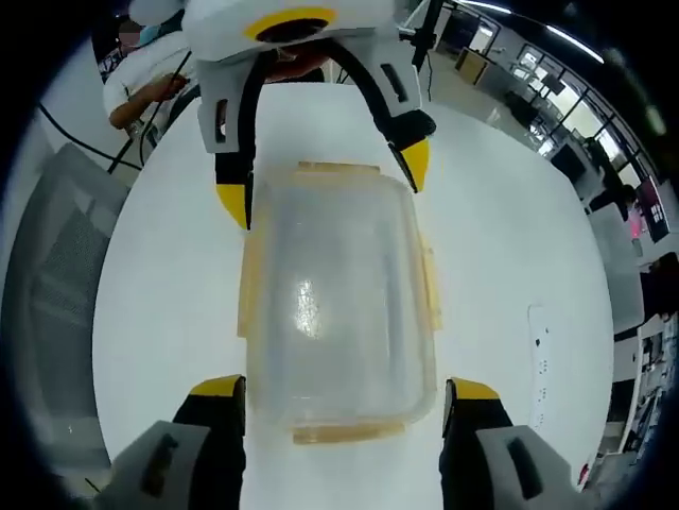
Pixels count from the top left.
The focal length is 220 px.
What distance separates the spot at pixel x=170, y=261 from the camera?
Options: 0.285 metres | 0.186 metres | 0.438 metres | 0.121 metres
0.186 metres
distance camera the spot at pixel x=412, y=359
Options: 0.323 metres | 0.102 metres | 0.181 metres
0.181 metres
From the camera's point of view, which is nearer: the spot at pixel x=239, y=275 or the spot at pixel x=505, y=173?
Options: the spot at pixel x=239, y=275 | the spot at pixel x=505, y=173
the spot at pixel x=239, y=275
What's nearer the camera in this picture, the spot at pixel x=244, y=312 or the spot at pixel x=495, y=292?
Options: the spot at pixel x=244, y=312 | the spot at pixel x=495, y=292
the spot at pixel x=244, y=312
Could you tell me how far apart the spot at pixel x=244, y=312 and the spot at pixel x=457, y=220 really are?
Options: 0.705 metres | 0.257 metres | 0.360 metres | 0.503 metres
0.257 metres
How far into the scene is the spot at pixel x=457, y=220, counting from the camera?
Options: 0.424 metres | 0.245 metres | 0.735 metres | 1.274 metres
0.245 metres
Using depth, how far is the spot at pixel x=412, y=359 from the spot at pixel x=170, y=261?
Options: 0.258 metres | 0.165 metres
0.258 metres
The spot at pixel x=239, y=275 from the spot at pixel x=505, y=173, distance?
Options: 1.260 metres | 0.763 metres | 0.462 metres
0.462 metres
